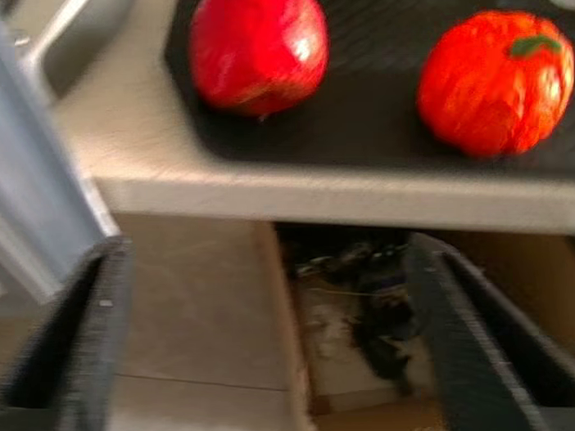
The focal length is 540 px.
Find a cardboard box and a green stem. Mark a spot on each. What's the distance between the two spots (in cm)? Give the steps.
Cardboard box: at (368, 429), depth ~ 82.6 cm
Green stem: at (524, 45), depth ~ 27.4 cm
Offset across the image ~ 38.1 cm
Depth offset = 82.6 - 27.4 = 55.2 cm
Straight-line distance = sqrt(offset across the image**2 + depth offset**2) = sqrt(38.1**2 + 55.2**2) = 67.1 cm
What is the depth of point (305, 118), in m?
0.33
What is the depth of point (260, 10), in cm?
28.0
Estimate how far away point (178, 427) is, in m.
1.12
